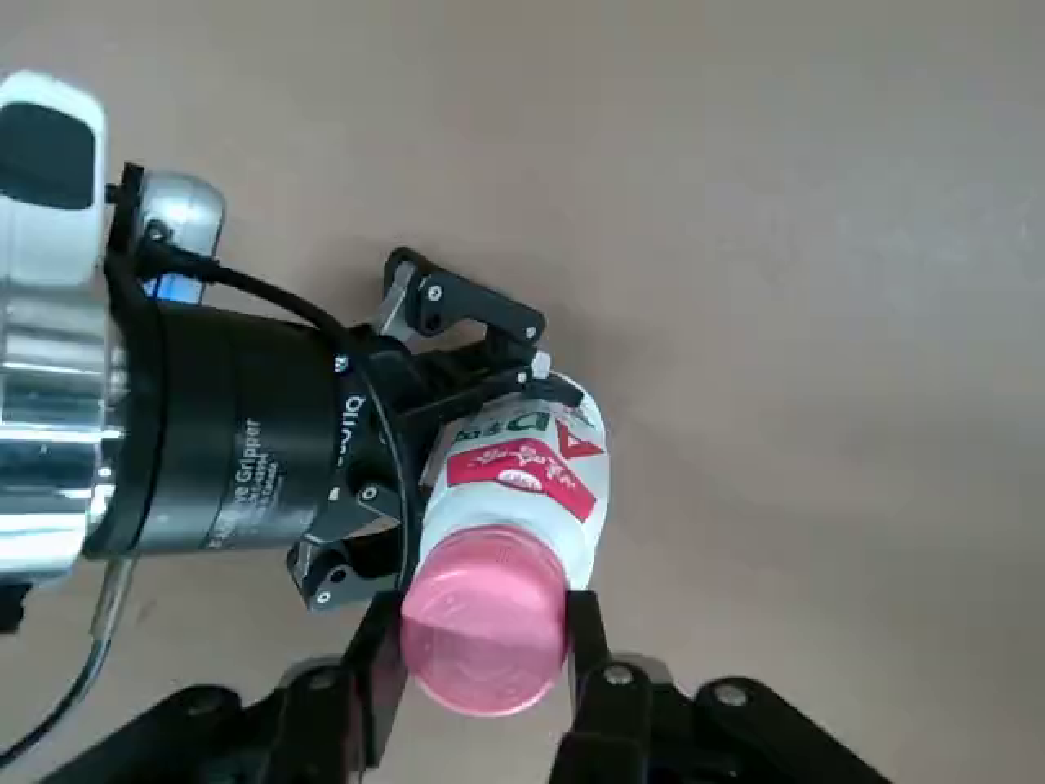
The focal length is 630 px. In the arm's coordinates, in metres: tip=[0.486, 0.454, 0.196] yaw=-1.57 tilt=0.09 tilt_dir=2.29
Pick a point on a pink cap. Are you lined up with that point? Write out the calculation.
Pink cap: at (484, 616)
Going straight down, the gripper lands at: (490, 616)
Gap right in the image ~ 0.001 m
Gap up in the image ~ 0.009 m
Image right, in the arm's axes = (cos(yaw), sin(yaw)) = (cos(-1.57), sin(-1.57)) = (0.001, -1.000)
Image up, in the arm's axes = (-sin(yaw), cos(yaw)) = (1.000, 0.001)
Move = gap right * image right + gap up * image up = 0.001 * (0.001, -1.000) + 0.009 * (1.000, 0.001) = (0.009, -0.001) m
Goal = tip + move = (0.486, 0.454) + (0.009, -0.001) = (0.495, 0.453) m
Distance to move = sqrt(0.009**2 + (-0.001)**2) = 0.009 m
Lined up (within 0.02 m)? 0.009 < 0.02, so yes
